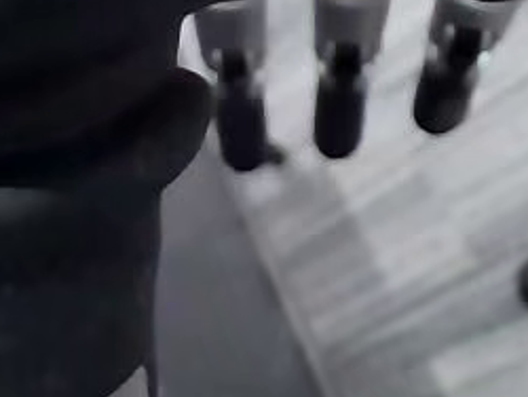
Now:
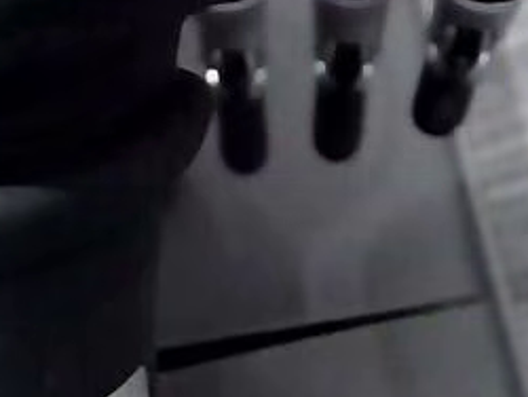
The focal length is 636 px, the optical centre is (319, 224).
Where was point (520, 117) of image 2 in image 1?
[378, 268]
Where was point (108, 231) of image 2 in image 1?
on the gripper
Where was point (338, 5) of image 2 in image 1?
on the gripper
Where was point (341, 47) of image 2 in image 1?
on the gripper
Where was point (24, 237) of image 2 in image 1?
on the gripper
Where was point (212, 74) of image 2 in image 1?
on the gripper
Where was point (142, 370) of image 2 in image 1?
on the gripper
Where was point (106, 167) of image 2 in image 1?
on the gripper
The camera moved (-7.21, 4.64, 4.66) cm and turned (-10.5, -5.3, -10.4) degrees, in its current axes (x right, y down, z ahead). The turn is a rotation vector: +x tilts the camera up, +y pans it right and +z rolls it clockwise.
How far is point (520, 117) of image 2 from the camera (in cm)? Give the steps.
Match in image 1: (378, 268)
Lens distortion: small
With the camera's turn undone = (378, 268) rotated by (10.5, 5.3, 10.4) degrees = (440, 167)
Shift in x = 440 - 520 = -80 px
Pixels from centre = 440 - 319 = 121 px
Depth = (focal length * move right - pixels from centre * move ahead) / shift = (636 * (-7.21) - 121 * 4.66) / (-80) = (-4585.56 - 563.86) / (-80) = -5149.42 / (-80) = 64.4 cm
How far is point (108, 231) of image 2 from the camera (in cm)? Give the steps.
Match in image 1: it moves with the camera, so can't triangulate
Depth ~ 6.0 cm
